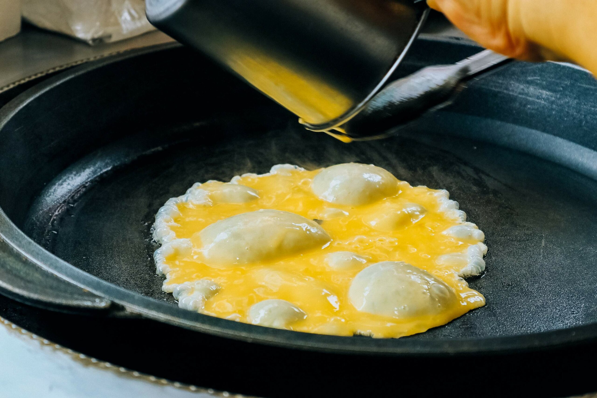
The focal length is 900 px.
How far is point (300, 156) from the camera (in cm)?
64.3
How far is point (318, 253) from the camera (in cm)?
51.0
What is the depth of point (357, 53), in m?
0.427
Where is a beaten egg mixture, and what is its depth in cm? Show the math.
Position in the image: (321, 252)
Endpoints: (156, 240), (483, 261)
Apparent size = sqrt((483 - 156)^2 + (261 - 240)^2) = 328 px
Real size: about 18.5 cm
Depth = focal length * real size / apparent size = 900 * 18.5 / 328 = 50.8 cm
